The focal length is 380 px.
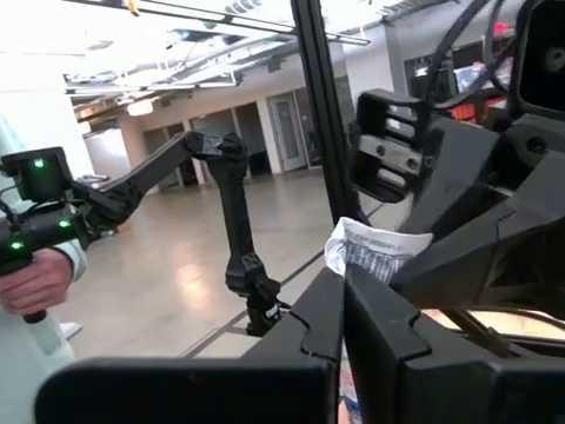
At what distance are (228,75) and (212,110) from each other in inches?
21.40

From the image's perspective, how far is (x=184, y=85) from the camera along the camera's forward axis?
5.37 m

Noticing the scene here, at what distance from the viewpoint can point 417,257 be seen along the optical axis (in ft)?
0.38

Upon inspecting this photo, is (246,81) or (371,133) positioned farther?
(246,81)

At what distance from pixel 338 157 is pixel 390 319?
1.733ft

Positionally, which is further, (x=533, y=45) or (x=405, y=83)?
(x=405, y=83)

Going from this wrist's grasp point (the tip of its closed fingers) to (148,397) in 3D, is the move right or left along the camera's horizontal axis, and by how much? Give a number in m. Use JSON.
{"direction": "left", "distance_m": 0.029}

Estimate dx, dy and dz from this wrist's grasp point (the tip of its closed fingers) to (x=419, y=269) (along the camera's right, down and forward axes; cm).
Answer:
(2.6, -0.2, 0.5)

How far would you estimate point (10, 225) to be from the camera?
44.9 cm

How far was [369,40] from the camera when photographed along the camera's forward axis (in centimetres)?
534.0

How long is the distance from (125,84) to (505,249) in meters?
5.84

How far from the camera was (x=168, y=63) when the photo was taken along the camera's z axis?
5.20 metres

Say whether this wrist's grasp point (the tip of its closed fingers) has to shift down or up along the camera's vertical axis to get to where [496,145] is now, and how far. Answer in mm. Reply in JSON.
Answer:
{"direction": "up", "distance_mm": 46}

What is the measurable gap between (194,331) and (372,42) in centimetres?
462.1

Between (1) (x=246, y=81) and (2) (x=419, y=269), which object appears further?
(1) (x=246, y=81)

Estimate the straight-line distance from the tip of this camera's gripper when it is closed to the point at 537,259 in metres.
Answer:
0.08

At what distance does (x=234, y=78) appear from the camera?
18.115ft

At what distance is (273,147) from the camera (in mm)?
5724

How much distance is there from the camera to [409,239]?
118mm

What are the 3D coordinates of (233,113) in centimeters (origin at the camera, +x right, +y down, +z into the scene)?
(-71.3, -145.1, 567.6)

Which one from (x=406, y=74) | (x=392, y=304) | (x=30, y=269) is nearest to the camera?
(x=392, y=304)

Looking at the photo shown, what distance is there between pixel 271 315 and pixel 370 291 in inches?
28.79

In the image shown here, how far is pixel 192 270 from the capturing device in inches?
147.27

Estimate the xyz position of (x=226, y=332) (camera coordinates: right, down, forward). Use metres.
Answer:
(-0.364, 0.793, 2.513)

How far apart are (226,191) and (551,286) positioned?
63.9cm

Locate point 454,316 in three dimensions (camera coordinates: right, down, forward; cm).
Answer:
(25.7, 15.5, 55.0)

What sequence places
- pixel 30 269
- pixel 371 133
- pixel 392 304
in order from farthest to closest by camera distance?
pixel 30 269, pixel 371 133, pixel 392 304
